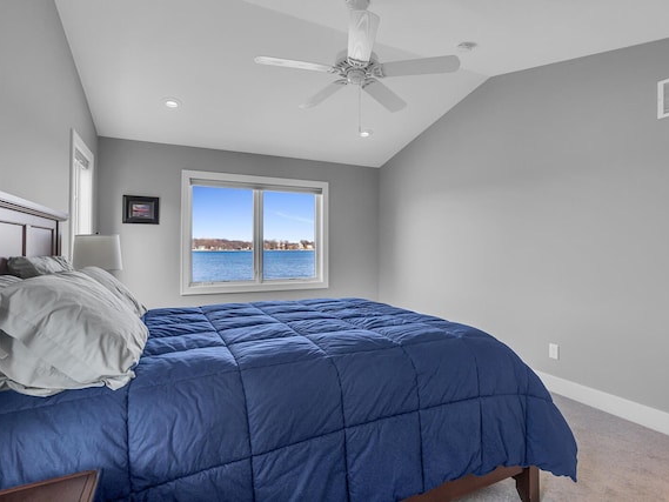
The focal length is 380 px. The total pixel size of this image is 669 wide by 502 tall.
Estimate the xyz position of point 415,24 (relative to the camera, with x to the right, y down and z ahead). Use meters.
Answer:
(0.56, -1.57, 2.60)

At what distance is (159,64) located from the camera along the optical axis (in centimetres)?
303

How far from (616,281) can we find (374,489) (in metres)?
2.37

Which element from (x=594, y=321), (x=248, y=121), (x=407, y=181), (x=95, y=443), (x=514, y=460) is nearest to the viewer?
(x=95, y=443)

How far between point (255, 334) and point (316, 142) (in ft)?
10.4

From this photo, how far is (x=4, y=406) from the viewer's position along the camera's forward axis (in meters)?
1.08

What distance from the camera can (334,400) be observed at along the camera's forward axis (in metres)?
1.38

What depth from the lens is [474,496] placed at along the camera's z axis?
1.80 m

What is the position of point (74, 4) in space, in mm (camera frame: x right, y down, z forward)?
(-1669, -1589, 2490)

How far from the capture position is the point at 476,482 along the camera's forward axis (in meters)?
1.65

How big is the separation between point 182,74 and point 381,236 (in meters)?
3.11

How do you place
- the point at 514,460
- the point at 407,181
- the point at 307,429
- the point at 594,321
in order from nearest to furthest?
the point at 307,429, the point at 514,460, the point at 594,321, the point at 407,181

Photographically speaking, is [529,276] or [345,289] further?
[345,289]

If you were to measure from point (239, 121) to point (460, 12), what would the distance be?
2.33m

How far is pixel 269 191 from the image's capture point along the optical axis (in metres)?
4.72

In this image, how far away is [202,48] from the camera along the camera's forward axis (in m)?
2.92

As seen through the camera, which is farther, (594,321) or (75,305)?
(594,321)

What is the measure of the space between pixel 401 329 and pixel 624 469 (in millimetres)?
1476

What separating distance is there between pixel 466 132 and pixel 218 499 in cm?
378

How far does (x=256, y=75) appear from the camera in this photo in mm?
3274

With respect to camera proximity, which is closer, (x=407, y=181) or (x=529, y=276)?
(x=529, y=276)

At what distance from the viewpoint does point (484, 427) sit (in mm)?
1605

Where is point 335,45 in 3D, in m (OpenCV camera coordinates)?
(0.01, -1.62, 2.98)
